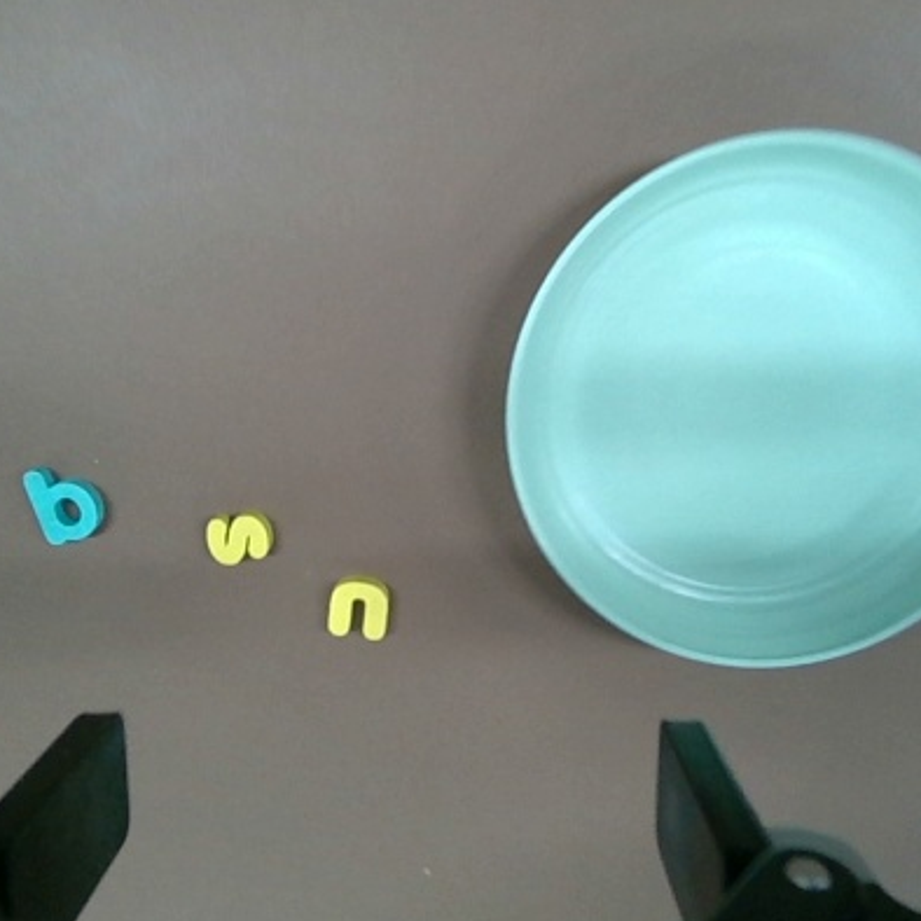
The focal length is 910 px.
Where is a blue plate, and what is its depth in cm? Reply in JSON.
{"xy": [784, 400], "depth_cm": 34.9}
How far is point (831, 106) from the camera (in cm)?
33.2
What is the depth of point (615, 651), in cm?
37.6
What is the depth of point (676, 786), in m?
0.13
